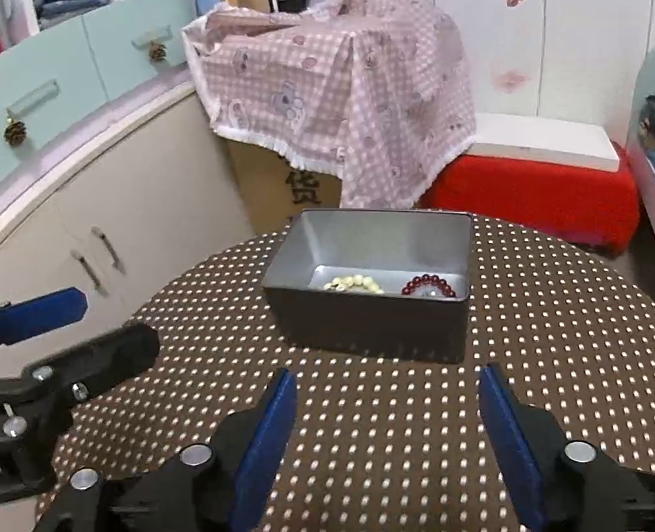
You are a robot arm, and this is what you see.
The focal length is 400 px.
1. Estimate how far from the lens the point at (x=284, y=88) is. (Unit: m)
0.847 meters.
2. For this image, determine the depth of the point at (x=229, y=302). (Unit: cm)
37.4 centimeters.
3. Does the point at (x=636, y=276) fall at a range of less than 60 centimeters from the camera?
No.
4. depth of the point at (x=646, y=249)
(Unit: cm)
118.1 centimeters.
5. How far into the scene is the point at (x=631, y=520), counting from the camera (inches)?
1.9 inches.
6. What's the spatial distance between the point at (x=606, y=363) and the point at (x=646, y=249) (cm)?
139.2 centimeters.
